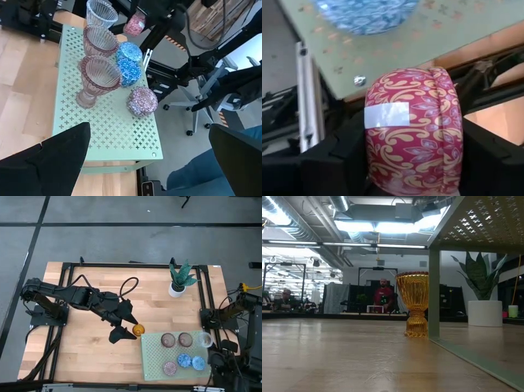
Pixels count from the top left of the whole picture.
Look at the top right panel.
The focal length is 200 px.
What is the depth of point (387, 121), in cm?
7.6
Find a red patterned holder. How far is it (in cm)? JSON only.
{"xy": [414, 131], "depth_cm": 7.3}
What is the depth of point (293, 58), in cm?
109.2
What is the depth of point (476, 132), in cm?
7.7
